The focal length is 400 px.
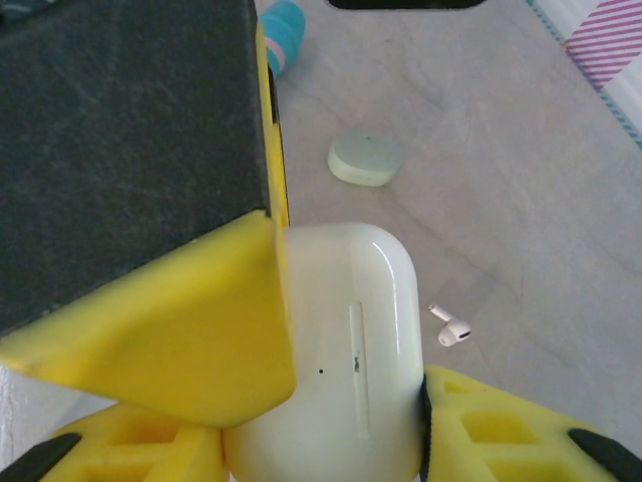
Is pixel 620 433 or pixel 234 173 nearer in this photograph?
pixel 234 173

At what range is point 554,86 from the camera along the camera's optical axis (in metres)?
0.47

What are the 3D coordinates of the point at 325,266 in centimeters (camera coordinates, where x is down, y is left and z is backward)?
(0.5, -0.2, -7.8)

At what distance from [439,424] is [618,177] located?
473 millimetres

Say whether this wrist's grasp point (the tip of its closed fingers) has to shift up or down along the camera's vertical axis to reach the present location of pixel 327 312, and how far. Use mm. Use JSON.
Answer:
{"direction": "up", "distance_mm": 21}

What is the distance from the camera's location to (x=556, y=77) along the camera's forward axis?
1.568 ft

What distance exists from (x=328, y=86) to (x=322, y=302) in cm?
33.9

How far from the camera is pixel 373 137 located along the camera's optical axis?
0.32 m

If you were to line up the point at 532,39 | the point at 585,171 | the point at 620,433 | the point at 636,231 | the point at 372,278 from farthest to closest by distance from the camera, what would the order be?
the point at 532,39 → the point at 585,171 → the point at 636,231 → the point at 620,433 → the point at 372,278

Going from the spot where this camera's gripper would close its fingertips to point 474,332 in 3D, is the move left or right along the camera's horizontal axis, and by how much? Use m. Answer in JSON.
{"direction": "right", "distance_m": 0.116}

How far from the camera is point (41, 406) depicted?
0.689ft

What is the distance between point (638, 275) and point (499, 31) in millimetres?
336

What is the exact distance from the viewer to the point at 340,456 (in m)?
0.07

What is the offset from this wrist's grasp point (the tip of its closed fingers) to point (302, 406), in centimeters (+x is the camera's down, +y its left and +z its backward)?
(-0.5, 0.4, 1.9)

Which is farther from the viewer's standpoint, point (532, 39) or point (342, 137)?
point (532, 39)

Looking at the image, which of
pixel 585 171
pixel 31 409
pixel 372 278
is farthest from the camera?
pixel 585 171

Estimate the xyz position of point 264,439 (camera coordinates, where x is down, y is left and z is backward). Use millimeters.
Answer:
(34, 9, -68)

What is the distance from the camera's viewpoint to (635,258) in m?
0.37

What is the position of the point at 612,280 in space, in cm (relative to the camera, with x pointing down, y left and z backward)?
(3.4, -26.3, -34.6)

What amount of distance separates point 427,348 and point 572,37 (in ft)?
1.67

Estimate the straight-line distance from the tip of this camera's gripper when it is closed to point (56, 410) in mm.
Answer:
192

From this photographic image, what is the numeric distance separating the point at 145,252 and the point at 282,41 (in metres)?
0.33

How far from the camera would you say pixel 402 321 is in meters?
0.08

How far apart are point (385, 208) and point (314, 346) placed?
0.26 meters

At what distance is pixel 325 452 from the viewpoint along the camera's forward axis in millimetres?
73

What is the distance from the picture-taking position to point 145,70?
0.152 feet
